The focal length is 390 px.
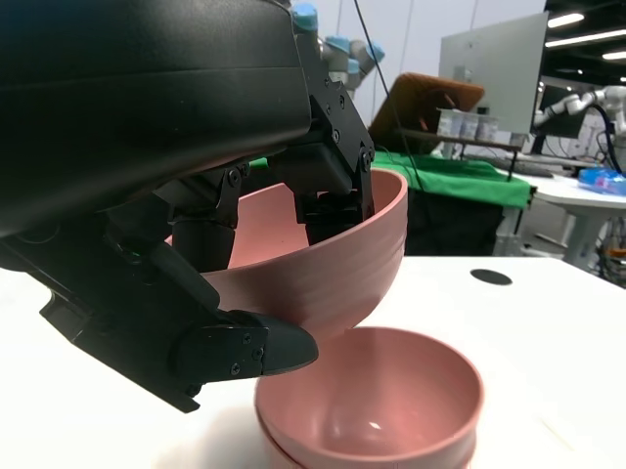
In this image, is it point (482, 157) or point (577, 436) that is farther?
point (482, 157)

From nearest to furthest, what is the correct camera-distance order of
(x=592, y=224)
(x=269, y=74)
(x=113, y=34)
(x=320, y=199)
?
(x=113, y=34) < (x=269, y=74) < (x=320, y=199) < (x=592, y=224)

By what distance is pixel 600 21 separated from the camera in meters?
3.891

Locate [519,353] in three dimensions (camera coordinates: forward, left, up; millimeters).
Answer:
(386, -202, -119)

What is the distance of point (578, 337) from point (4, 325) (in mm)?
573

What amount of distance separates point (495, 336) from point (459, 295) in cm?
9.8

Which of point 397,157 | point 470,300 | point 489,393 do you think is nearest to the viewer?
point 489,393

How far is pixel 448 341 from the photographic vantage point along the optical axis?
394 millimetres

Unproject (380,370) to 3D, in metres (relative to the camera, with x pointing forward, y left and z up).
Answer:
(0.261, -0.041, -0.092)

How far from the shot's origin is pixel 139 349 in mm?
88

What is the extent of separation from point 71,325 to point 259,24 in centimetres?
7.3

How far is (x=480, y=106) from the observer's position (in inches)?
57.62

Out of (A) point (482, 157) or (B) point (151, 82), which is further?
(A) point (482, 157)

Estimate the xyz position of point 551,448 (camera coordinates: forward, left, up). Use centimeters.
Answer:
(26.9, -16.3, -15.1)

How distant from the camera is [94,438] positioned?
0.237 meters

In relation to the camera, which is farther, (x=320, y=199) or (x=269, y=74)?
(x=320, y=199)

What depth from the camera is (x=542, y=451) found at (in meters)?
0.265

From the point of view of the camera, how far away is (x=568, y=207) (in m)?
1.174

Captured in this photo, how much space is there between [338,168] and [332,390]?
17.8 cm

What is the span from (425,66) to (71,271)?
2.347 m

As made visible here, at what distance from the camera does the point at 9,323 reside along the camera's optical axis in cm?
33.7

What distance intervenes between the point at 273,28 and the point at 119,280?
6.3cm

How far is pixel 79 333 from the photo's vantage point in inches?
3.07
